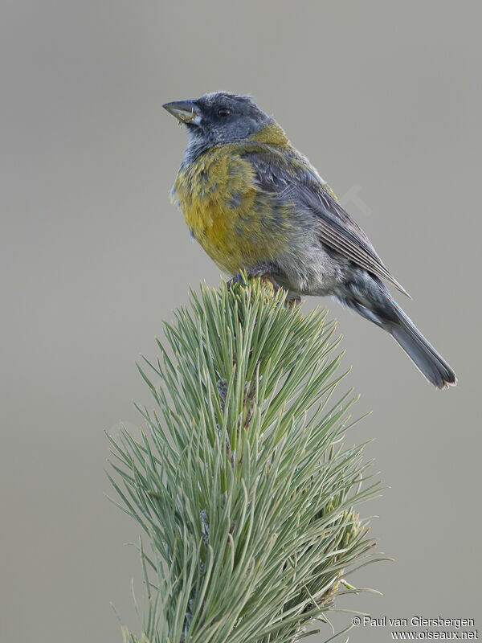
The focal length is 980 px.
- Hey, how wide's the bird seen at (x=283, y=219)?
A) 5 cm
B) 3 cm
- A) 5 cm
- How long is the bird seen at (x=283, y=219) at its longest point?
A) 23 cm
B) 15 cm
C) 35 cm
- B) 15 cm
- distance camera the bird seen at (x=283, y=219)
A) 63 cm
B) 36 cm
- B) 36 cm
